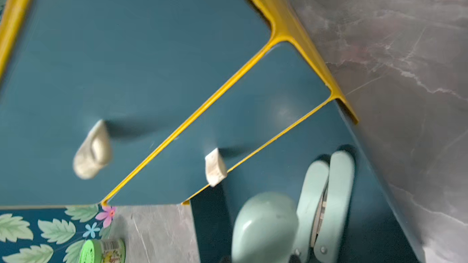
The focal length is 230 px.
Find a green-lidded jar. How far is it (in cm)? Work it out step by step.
Pixel: (101, 258)
Endpoints: (78, 262), (124, 261)
Size in pixels = √((124 - 78)² + (262 - 261)²) = 46 px
Actual size ≈ 8.3 cm
Depth = focal length · actual size / size in pixels = 230 · 8.3 / 46 = 41.5 cm
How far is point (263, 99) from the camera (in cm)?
13.6
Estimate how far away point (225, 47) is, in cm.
9.8
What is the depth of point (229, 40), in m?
0.10
